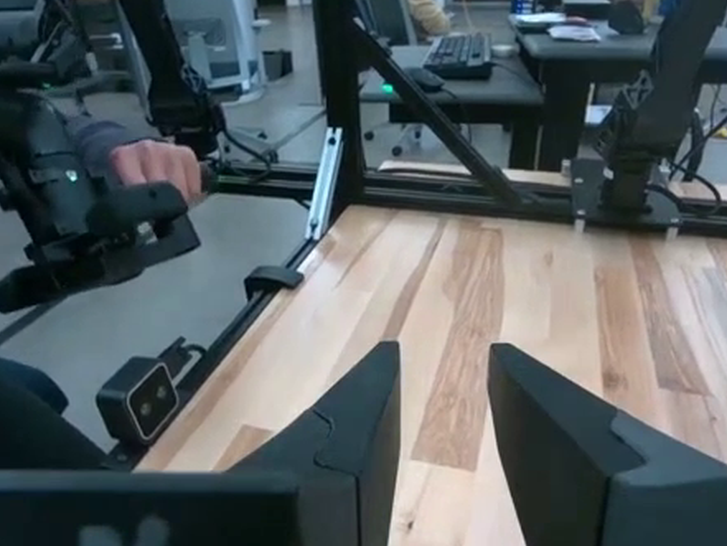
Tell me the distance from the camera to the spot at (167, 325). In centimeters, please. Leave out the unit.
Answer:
200
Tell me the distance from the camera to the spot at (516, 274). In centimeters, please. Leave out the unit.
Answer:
57
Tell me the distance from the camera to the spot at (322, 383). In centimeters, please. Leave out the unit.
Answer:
45
